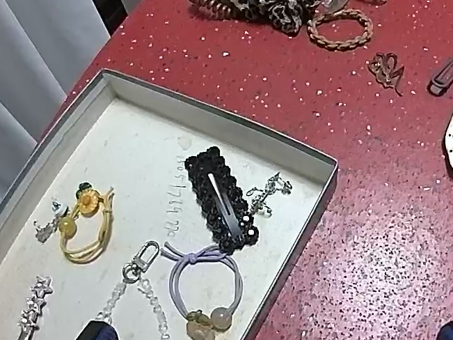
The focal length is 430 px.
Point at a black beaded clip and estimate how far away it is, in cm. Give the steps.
Position in the image: (222, 202)
Edges: (201, 208), (241, 191)
Size in pixels = sqrt((241 - 201)**2 + (208 - 191)**2) = 43 px
Real size ~ 3.0 cm
Distance from the camera = focal length * real size / size in pixels = 430 * 3.0 / 43 = 30.0 cm
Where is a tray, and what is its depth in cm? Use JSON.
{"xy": [125, 136], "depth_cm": 32.5}
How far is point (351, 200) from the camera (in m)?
0.294
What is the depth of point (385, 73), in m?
0.334
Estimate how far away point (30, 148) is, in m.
0.493
